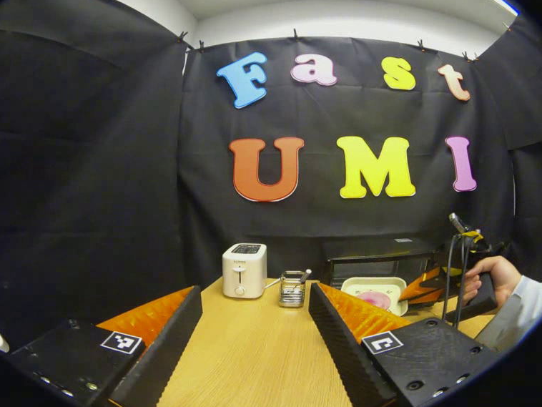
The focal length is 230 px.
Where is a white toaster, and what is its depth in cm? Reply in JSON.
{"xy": [244, 256], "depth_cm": 61.0}
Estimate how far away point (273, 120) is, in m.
0.97
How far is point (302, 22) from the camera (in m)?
1.02
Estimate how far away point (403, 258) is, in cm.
41.2
